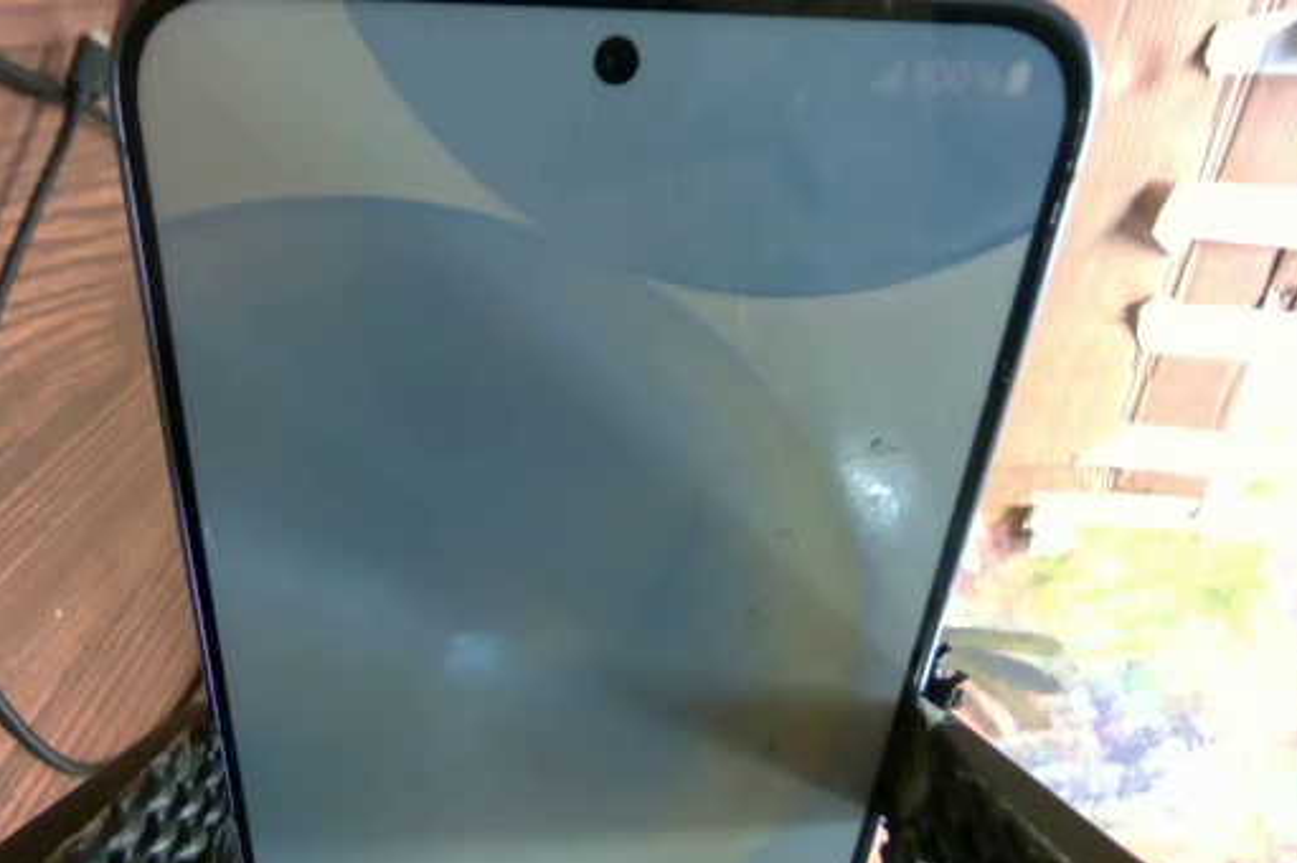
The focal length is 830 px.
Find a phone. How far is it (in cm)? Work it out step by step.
Location: (595, 257)
Endpoints: (171, 456), (986, 456)
Size in the image = 986 - 171 = 815 px
Actual size ≈ 7.6 cm
Distance = focal length * actual size / size in the image = 830 * 7.6 / 815 = 7.7 cm
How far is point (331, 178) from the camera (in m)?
0.068
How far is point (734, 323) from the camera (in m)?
0.073
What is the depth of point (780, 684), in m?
0.088
